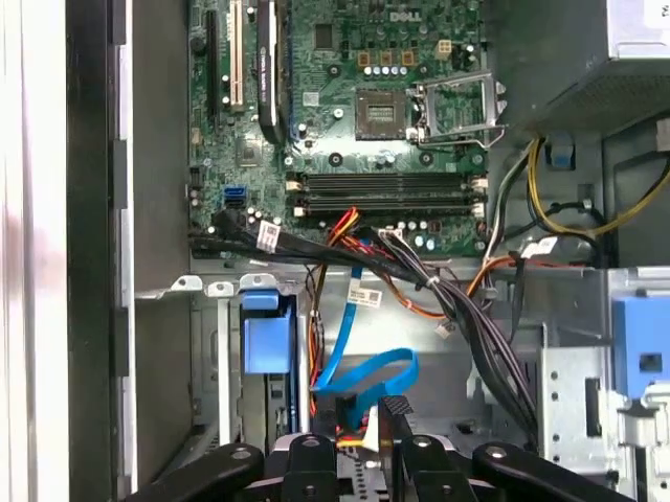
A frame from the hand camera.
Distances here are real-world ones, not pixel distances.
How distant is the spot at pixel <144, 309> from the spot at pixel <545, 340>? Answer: I'd say 0.247 m.
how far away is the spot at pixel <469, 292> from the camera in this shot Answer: It's about 0.324 m away.
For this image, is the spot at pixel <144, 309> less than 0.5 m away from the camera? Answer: Yes
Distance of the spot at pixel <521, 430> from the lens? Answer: 0.231 m.
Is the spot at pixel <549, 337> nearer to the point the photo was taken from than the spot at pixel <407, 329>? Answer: Yes
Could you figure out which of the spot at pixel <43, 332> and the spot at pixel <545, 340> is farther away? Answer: The spot at pixel <43, 332> is the more distant one.
